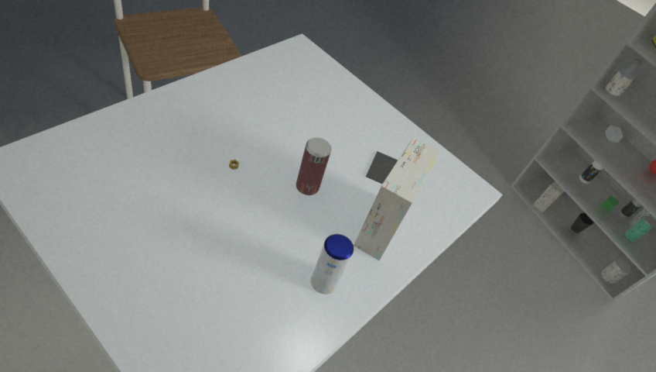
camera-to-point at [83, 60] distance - 253 cm
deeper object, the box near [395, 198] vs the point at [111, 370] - The point at [111, 370]
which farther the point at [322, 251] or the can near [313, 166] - The can near [313, 166]
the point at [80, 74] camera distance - 246 cm
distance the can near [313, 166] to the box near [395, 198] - 21 cm
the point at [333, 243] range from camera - 83 cm
